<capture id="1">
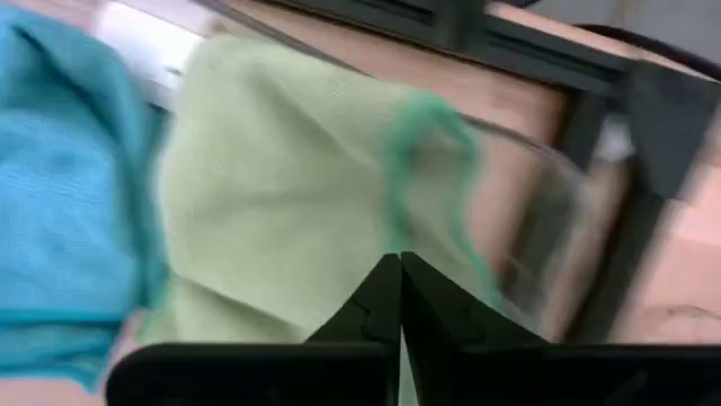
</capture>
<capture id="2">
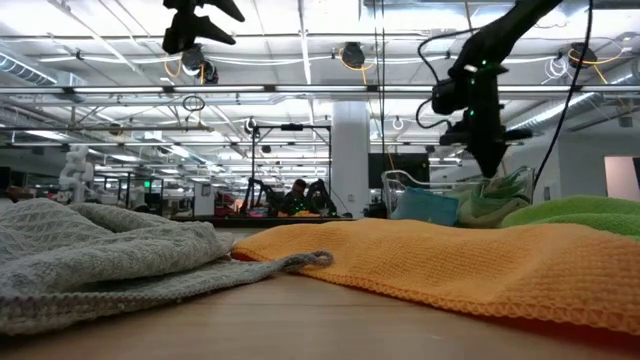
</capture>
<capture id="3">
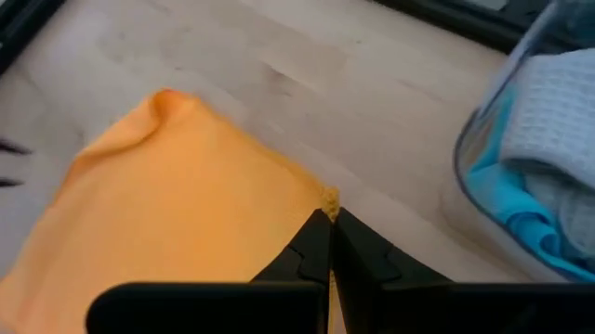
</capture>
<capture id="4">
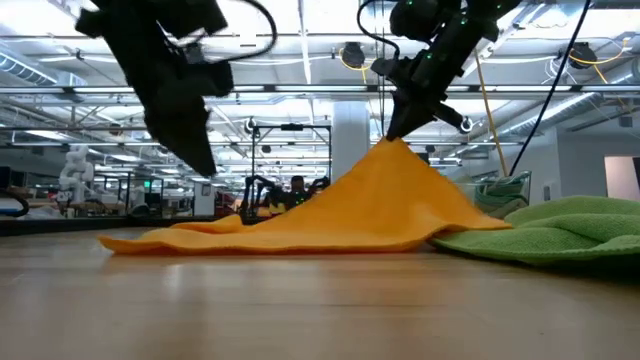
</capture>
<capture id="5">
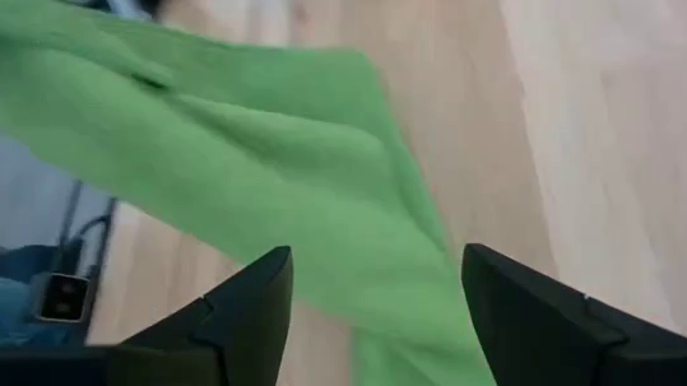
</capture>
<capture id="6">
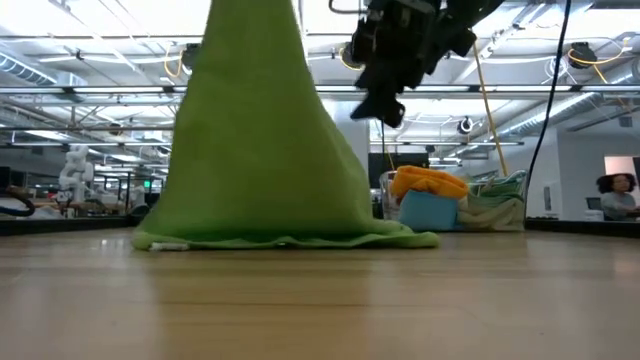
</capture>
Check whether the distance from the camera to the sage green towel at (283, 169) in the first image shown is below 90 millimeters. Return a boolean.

False

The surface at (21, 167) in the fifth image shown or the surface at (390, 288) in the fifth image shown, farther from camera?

surface at (21, 167) in the fifth image shown

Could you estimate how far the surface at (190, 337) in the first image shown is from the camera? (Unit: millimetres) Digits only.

170

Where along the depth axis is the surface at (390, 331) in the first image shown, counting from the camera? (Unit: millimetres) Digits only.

62

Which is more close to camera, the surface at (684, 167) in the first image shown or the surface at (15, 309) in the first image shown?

surface at (15, 309) in the first image shown

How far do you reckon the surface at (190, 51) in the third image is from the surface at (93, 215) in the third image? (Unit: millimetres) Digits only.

209

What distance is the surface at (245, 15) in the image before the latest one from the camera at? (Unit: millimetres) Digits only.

478

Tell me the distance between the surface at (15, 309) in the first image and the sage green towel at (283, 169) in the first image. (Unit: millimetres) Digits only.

124

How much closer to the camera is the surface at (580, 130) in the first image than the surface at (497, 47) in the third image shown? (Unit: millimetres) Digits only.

73

